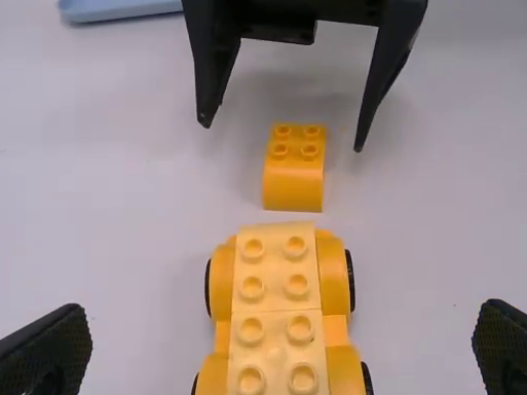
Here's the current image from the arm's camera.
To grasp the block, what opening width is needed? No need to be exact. 3 centimeters
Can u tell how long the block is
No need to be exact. 5 centimeters
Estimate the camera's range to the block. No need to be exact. 21 centimeters
